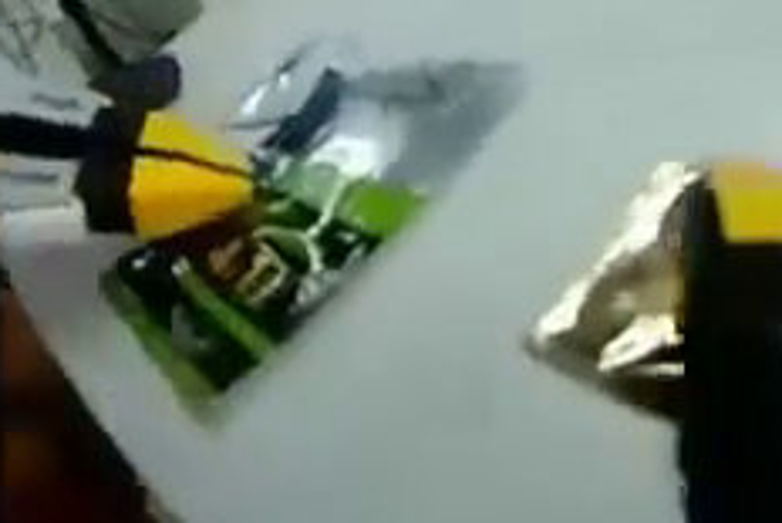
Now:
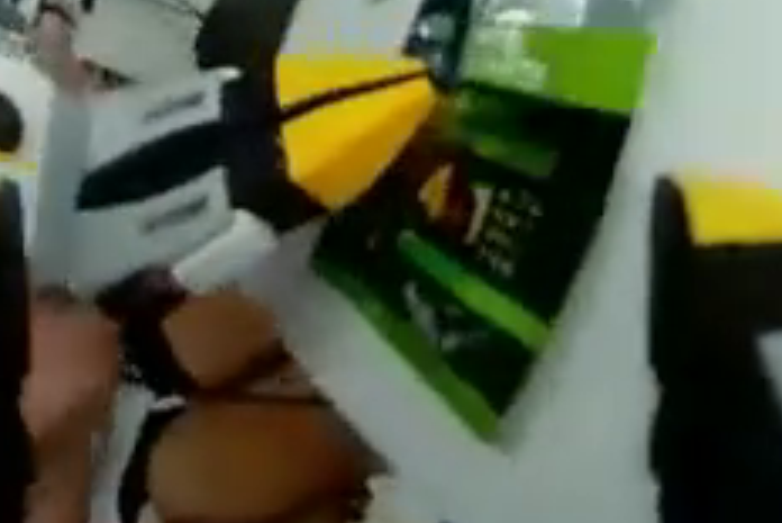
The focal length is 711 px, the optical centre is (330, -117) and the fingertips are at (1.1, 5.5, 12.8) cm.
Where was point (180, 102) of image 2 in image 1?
[59, 102]
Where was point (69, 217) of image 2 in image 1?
out of view
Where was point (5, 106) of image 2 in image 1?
out of view
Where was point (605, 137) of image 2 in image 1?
[361, 248]
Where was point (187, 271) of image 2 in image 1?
[10, 223]
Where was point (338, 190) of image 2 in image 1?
[154, 224]
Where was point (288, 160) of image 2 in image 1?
[130, 183]
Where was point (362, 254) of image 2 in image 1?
[148, 281]
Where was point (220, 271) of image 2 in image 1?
[37, 238]
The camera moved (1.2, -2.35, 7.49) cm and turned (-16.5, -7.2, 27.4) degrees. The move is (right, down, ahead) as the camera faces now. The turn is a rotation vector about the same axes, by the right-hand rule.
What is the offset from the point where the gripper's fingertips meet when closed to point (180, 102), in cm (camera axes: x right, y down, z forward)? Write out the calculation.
Match in image 1: (59, 102)
Lens distortion: too large to triangulate
Depth by eye ≈ 23.1 cm
Right of the camera ≈ -5.1 cm
Down from the camera ≈ 7.5 cm
From the fingertips = (right, down, depth) - fingertips = (-5.1, 7.5, 23.1) - (1.1, 5.5, 12.8) = (-6.2, 2.0, 10.3) cm
Would the fingertips close on that exact spot? no
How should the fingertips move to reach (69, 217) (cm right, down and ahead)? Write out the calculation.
Match in image 1: out of view, so can't triangulate
Depth by eye ≈ 20.3 cm
Right of the camera ≈ -8.6 cm
Down from the camera ≈ 11.0 cm
From the fingertips = (right, down, depth) - fingertips = (-8.6, 11.0, 20.3) - (1.1, 5.5, 12.8) = (-9.7, 5.5, 7.5) cm
Would the fingertips close on that exact spot? no
